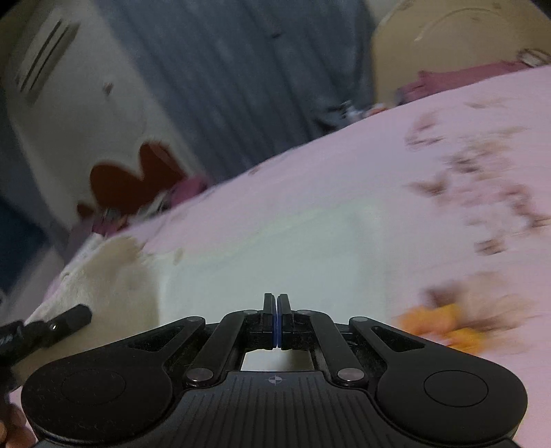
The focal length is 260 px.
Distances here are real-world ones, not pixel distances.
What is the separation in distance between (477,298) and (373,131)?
0.310 m

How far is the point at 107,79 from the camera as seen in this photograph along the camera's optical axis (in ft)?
4.017

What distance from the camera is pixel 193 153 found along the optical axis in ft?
5.067

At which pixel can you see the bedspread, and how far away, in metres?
[379,165], 0.299 metres

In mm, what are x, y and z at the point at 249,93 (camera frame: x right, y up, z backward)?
(-158, 817, -1277)

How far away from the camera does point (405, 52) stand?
1.017m

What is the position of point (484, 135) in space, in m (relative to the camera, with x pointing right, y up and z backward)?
(0.271, 0.135, -0.234)

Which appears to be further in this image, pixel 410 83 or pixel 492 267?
pixel 410 83

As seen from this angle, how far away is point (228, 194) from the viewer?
44.7cm

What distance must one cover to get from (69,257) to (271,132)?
6.258ft

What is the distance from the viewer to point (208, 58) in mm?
1142

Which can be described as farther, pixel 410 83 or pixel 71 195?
pixel 71 195

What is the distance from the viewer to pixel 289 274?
0.244m

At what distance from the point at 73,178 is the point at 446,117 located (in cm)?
253.2

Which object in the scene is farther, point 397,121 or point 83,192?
point 83,192

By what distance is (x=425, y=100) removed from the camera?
363 mm

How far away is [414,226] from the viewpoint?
21.2cm

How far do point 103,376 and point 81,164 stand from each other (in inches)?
92.84
